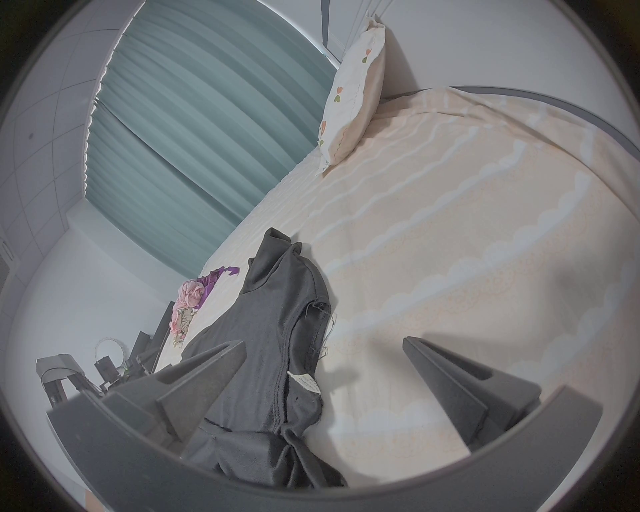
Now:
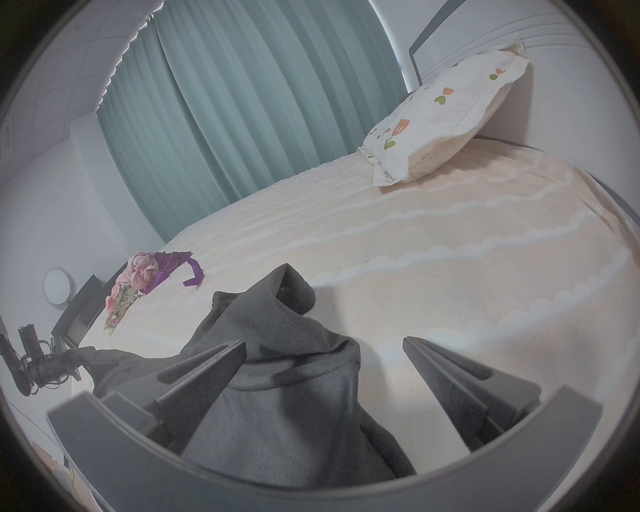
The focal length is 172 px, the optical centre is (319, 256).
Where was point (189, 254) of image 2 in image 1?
[223, 268]
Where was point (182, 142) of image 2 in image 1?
[177, 192]
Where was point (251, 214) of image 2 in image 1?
[256, 224]
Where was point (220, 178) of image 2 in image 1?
[221, 209]
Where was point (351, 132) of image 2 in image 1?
[311, 129]
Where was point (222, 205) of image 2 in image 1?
[232, 229]
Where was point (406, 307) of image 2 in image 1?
[320, 224]
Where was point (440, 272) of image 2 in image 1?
[335, 205]
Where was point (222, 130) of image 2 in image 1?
[207, 170]
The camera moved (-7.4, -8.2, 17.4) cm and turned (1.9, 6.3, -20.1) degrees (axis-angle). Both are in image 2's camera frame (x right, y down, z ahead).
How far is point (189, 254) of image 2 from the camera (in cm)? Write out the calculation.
In image 1: (223, 268)
Lens distortion: too large to triangulate
Estimated depth ≈ 48.2 cm
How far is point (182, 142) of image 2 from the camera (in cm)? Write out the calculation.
In image 1: (177, 192)
Lens distortion: too large to triangulate
Estimated depth ≈ 109.8 cm
